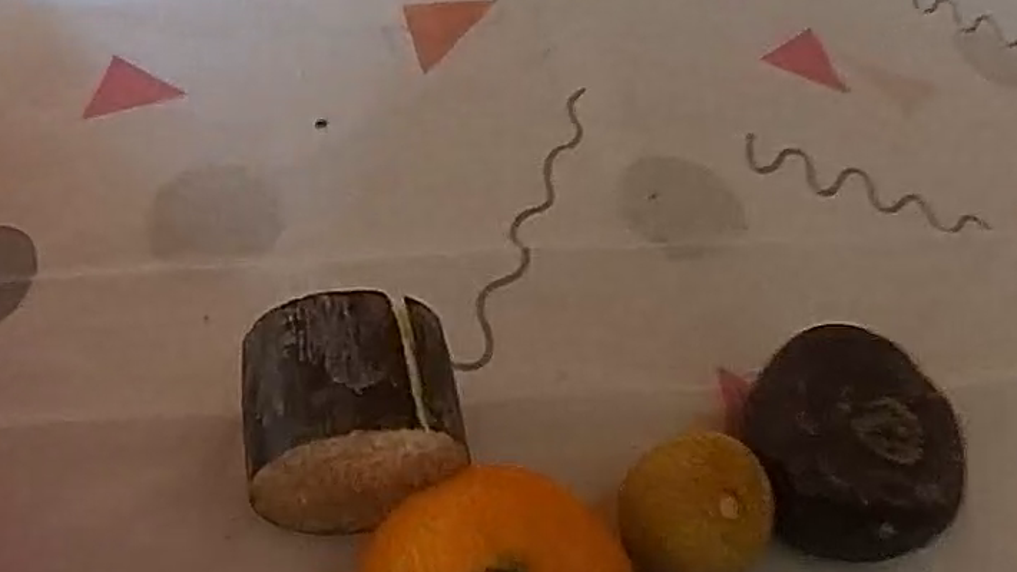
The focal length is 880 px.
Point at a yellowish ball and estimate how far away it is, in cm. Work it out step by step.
Pixel: (695, 499)
Endpoints: (642, 456), (749, 564)
Size in the image = √((749 − 642)² + (564 − 456)²) = 152 px
Real size ≈ 2.5 cm
Distance from the camera = focal length × real size / size in the image = 880 × 2.5 / 152 = 14.5 cm
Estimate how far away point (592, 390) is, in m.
0.167
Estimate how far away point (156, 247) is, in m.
0.176
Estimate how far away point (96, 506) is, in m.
0.146
